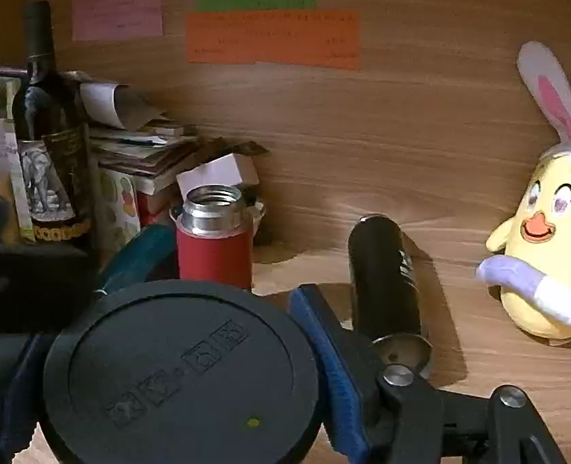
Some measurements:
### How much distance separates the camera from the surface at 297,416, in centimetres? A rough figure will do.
8

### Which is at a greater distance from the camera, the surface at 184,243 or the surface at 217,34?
surface at 217,34

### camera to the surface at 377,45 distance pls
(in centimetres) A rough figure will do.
41

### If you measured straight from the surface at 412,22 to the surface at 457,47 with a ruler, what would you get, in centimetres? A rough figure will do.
6

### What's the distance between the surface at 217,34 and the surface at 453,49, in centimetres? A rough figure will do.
27

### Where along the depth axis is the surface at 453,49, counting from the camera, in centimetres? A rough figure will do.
39

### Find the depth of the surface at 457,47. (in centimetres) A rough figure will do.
39

